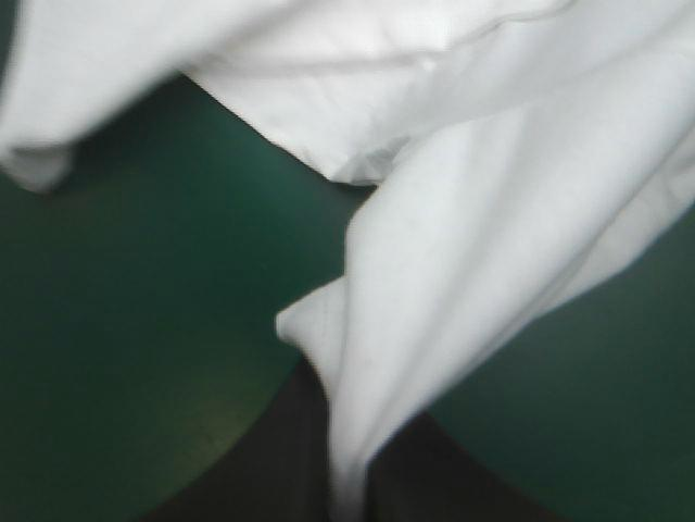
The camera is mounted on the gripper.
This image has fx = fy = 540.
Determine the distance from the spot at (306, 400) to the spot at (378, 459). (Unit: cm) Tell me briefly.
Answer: approx 1.9 centimeters
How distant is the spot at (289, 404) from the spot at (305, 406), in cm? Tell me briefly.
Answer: Roughly 0.3 centimeters in a straight line.
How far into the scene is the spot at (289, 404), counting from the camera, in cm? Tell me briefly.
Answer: Looks like 8.8 centimeters.
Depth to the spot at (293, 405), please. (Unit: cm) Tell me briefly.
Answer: Approximately 8.7 centimeters.
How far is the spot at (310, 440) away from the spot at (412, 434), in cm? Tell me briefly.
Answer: roughly 1.5 centimeters
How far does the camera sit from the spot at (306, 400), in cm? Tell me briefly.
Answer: Approximately 8.9 centimeters.
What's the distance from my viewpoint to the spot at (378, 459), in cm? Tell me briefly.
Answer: 7.4 centimeters from the camera.
